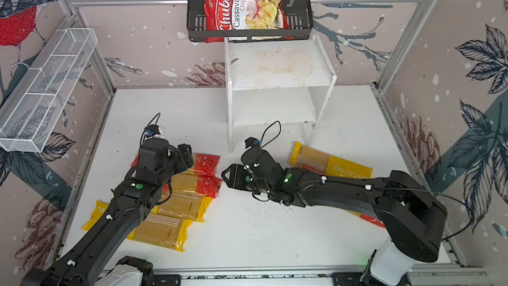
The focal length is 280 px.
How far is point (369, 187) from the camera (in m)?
0.510
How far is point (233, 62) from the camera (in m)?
0.836
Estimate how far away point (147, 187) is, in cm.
60.6
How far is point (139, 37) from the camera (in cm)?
109.5
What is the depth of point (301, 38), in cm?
93.4
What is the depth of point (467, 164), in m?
0.817
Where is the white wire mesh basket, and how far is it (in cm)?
(26, 127), 71.0 cm
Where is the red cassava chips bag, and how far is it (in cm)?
(226, 6), 88.1 cm
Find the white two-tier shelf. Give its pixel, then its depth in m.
(269, 84), 0.778 m
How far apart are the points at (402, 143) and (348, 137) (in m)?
0.223
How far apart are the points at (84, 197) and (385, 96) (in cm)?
126.4
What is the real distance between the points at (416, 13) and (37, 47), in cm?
125.2
